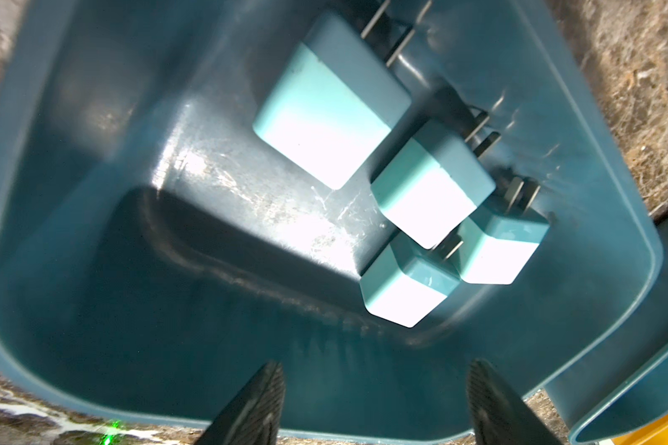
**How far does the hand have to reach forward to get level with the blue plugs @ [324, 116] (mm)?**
38 mm

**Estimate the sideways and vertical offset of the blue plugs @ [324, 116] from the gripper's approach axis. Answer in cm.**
Left by 1.7 cm, up by 7.2 cm

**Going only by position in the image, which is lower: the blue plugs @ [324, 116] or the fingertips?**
The fingertips

